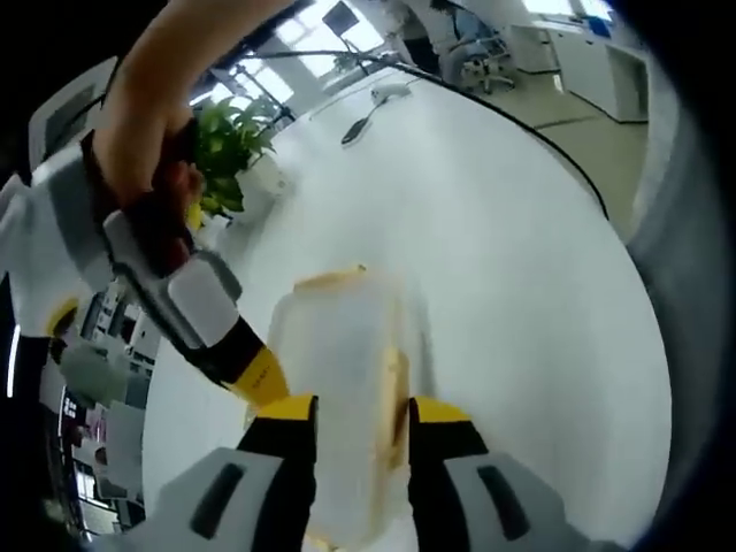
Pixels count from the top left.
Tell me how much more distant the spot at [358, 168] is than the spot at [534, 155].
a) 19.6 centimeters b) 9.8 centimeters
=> a)
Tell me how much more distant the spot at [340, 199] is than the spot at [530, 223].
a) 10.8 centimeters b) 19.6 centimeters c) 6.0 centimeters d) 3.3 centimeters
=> b)
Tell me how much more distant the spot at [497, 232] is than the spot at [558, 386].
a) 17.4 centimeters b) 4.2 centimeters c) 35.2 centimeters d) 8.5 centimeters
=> d)
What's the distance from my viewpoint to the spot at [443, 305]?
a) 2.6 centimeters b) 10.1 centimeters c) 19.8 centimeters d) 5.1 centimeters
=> c)
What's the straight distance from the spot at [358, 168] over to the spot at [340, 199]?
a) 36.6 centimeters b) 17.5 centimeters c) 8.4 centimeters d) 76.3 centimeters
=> c)
